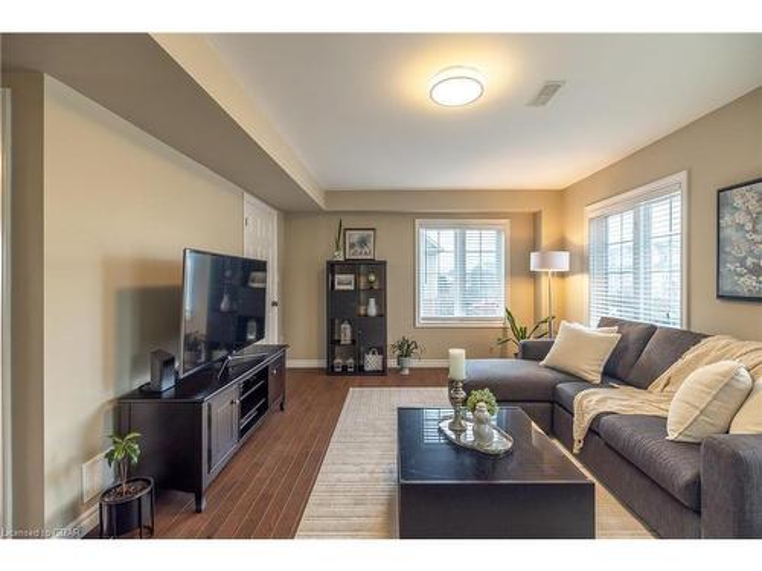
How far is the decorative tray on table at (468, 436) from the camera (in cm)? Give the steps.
Edge pixels: (438, 429), (513, 440)
Actual size ≈ 37.0 cm
Apparent size = √((513 - 438)² + (440 - 429)²) = 76 px
Focal length ≈ 370 px
Distance from the camera = focal length · actual size / apparent size = 370 · 37.0 / 76 = 180.1 cm
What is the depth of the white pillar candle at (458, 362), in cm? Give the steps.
Edge pixels: (457, 348), (457, 380)
Actual size ≈ 17.3 cm
Apparent size = 380 - 348 = 32 px
Distance from the camera = focal length · actual size / apparent size = 370 · 17.3 / 32 = 200.0 cm
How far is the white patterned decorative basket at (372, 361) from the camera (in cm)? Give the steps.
Edge pixels: (373, 347), (373, 372)
Actual size ≈ 33.8 cm
Apparent size = 372 - 347 = 25 px
Distance from the camera = focal length · actual size / apparent size = 370 · 33.8 / 25 = 500.2 cm
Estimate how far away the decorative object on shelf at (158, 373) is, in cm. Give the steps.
Edge pixels: (166, 350), (153, 393)
Actual size ≈ 25.0 cm
Apparent size = √((166 - 153)² + (393 - 350)²) = 45 px
Distance from the camera = focal length · actual size / apparent size = 370 · 25.0 / 45 = 205.6 cm
